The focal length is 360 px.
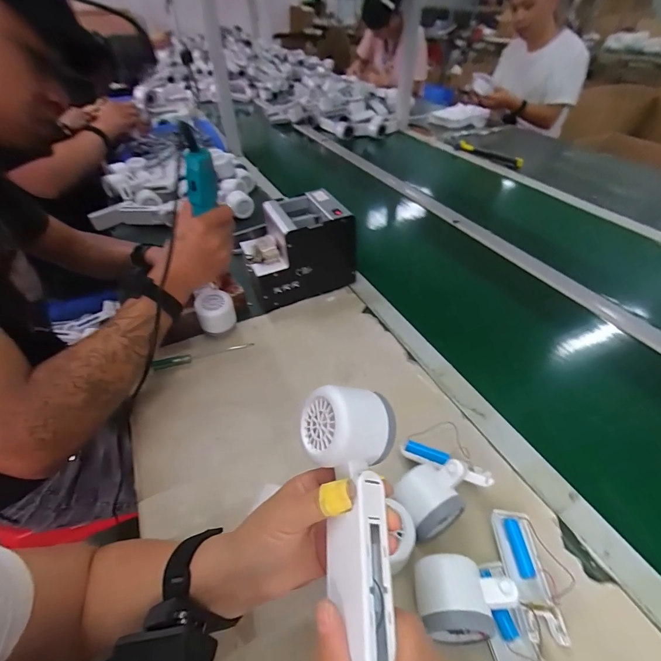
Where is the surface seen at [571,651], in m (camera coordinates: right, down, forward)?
(0.205, 0.273, 0.307)

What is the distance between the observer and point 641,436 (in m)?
0.544

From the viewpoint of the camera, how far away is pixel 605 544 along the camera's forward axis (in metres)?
0.365

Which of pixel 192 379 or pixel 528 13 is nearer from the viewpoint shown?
pixel 192 379

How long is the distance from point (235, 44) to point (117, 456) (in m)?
1.922

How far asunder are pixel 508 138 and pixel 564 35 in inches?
15.57

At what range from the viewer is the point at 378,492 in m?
0.245

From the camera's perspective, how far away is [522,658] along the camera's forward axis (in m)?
0.293

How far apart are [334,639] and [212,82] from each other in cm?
190.0

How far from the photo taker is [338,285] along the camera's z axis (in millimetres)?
665

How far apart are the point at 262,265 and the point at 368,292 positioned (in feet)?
0.647

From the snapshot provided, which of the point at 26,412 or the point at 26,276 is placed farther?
the point at 26,276

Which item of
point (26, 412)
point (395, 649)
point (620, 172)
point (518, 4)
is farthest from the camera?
point (620, 172)

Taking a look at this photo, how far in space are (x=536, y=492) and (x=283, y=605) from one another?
0.961 ft

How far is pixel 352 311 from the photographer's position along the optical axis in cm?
62.5

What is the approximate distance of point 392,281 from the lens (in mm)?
850

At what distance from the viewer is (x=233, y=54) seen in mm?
1757

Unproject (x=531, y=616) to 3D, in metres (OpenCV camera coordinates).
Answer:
(0.177, 0.252, 0.319)

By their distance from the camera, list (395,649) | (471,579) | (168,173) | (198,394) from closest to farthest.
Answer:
(395,649) < (471,579) < (198,394) < (168,173)

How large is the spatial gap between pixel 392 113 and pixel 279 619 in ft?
4.539

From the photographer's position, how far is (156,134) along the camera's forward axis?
46.27 inches

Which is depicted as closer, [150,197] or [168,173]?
[150,197]

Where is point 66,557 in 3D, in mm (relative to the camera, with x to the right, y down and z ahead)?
(-228, 196, 313)
